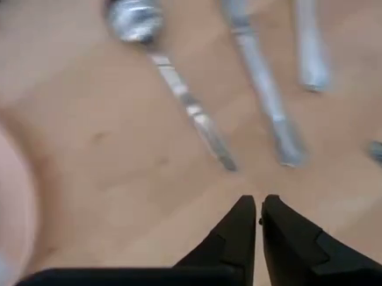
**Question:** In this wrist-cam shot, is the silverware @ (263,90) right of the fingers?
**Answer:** yes

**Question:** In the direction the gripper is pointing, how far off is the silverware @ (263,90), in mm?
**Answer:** about 136 millimeters

